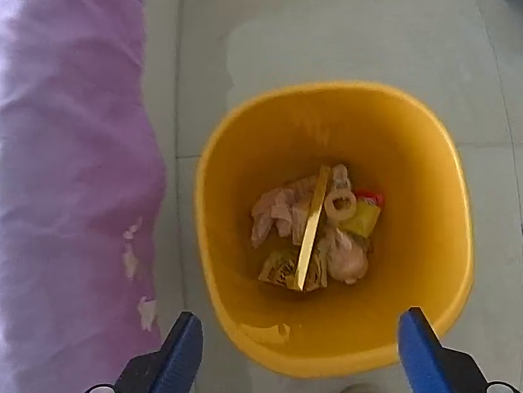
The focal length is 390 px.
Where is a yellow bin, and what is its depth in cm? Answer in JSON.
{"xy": [395, 150], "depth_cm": 38.0}
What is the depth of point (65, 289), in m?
0.195
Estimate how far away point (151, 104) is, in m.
0.522
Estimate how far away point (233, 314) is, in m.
0.292
